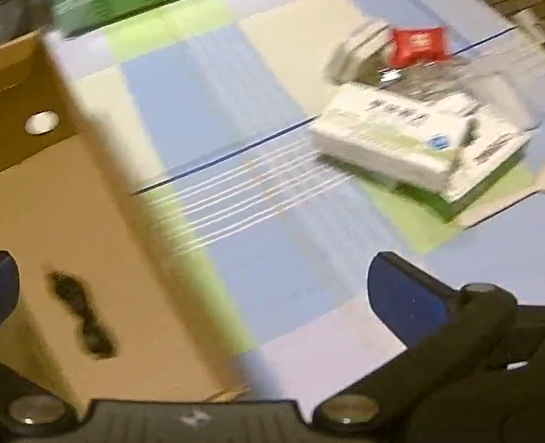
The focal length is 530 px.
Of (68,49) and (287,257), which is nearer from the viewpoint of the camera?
(287,257)

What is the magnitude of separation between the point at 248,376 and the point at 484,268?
8.15 inches

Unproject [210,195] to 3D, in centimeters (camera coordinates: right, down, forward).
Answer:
(-5.4, -2.3, 46.7)

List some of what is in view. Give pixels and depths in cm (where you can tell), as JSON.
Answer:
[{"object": "open cardboard box", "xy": [55, 73]}, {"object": "red packet", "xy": [418, 46], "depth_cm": 48.4}, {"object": "black cable", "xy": [84, 320]}]

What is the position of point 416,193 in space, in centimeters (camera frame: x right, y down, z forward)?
(12.8, -2.2, 46.3)

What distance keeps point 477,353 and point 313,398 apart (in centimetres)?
30.2

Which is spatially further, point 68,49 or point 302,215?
point 68,49

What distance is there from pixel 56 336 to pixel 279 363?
0.560ft

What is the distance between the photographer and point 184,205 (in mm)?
460

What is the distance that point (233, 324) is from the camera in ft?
1.31

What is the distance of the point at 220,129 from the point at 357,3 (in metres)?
0.26

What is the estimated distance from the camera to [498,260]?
422mm

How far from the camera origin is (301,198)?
46.5cm

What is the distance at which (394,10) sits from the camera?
0.61 meters

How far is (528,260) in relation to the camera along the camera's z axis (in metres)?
0.42

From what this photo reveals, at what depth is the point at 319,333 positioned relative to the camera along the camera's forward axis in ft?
1.29

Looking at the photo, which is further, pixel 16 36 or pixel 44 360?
pixel 16 36

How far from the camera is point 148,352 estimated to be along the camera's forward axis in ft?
1.26
